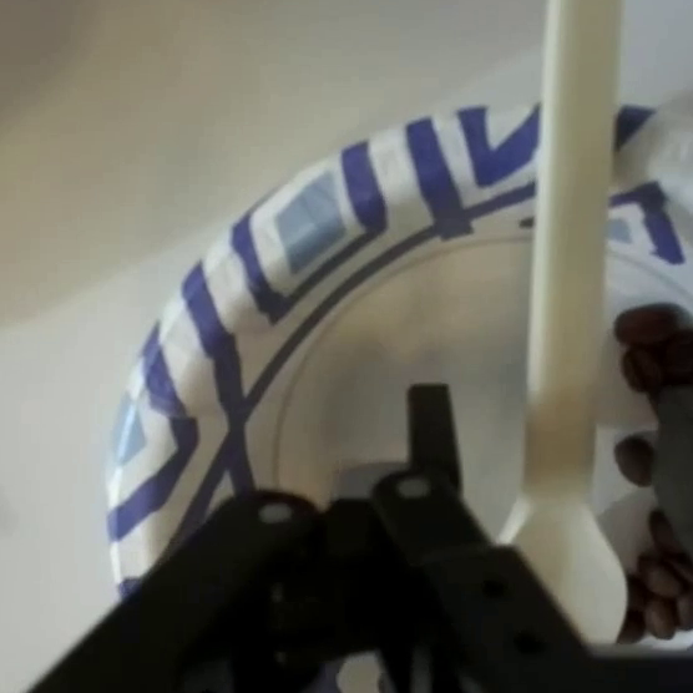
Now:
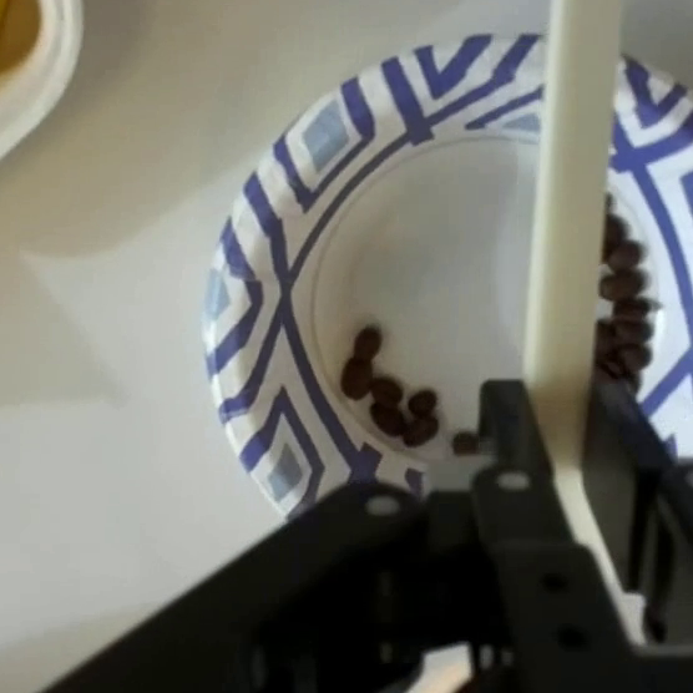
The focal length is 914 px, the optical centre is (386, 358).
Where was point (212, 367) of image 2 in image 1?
[113, 530]
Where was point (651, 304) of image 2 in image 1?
out of view
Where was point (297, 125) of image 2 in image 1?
[270, 202]
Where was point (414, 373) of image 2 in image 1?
hidden
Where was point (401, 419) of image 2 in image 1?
hidden
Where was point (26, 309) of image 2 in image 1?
out of view
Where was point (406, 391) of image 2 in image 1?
hidden
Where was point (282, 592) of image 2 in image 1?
on the gripper
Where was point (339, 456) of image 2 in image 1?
hidden
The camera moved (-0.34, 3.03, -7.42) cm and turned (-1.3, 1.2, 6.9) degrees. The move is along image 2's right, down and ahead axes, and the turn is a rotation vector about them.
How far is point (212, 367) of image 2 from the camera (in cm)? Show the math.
In image 1: (113, 530)
Lens distortion: small
With the camera's turn undone = (113, 530) rotated by (1.3, -1.2, -6.9) degrees = (115, 542)
Parallax in y = 542 − 367 = 175 px
Pixels from centre = 542 − 358 = 184 px
Depth = (focal length × move down − pixels from centre × move ahead) / parallax = (914 × 3.03 − 184 × (-7.42)) / 175 = (2769.42 − (-1365.28)) / 175 = 4134.7 / 175 = 23.6 cm
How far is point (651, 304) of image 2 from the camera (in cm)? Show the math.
In image 1: out of view, so can't triangulate
Depth by eye ≈ 26.1 cm
